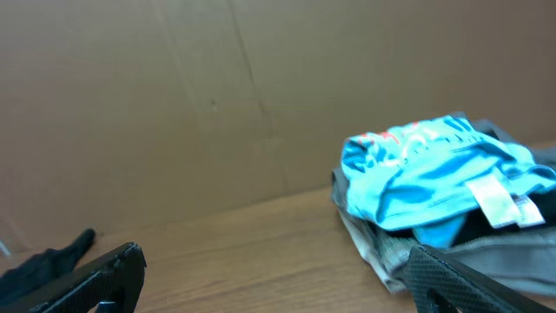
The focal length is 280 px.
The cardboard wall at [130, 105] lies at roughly 0.63 m from the camera.
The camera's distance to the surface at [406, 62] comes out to 0.55 m.
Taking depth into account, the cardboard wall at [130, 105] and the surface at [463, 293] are 0.69 m apart.
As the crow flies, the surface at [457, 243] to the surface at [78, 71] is 0.76 m.
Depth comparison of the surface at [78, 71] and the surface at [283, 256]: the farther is the surface at [78, 71].
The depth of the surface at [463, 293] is 0.07 m.
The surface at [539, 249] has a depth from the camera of 0.28 m.
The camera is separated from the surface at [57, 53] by 0.61 m.
